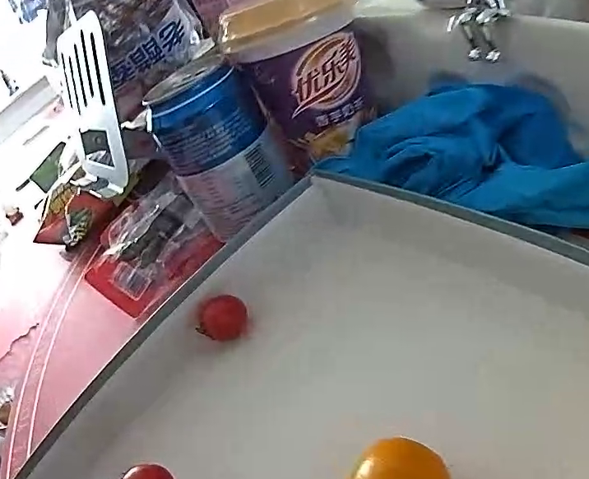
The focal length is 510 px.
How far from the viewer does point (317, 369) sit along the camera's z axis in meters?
0.215

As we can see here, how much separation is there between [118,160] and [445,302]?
0.236 m

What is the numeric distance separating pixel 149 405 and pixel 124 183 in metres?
0.157

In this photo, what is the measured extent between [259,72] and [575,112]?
0.162 metres

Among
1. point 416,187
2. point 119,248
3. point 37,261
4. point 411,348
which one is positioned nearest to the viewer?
point 411,348

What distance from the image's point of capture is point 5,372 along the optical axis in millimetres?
419

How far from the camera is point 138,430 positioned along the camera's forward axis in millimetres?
234

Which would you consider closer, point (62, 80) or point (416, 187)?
point (416, 187)

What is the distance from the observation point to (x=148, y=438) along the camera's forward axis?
227 mm

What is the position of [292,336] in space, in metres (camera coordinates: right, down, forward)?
(-0.001, 0.045, 0.236)

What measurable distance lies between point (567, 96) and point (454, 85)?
6.2 cm

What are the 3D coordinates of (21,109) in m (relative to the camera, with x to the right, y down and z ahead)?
(-1.427, -0.769, 2.344)

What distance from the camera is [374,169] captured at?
0.283 meters

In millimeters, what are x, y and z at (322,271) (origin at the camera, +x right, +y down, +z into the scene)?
(15, 16, 262)

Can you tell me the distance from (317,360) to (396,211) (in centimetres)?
8.1

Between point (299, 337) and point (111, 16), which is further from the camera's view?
point (111, 16)

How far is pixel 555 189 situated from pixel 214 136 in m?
0.173

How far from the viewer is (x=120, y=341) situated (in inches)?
11.99

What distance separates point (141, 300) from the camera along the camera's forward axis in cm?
32.1

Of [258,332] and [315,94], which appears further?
[315,94]

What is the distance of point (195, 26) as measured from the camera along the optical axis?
1.482 ft

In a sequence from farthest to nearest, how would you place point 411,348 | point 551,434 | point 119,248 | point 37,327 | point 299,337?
point 37,327 > point 119,248 > point 299,337 > point 411,348 > point 551,434

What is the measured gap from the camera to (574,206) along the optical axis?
0.667ft
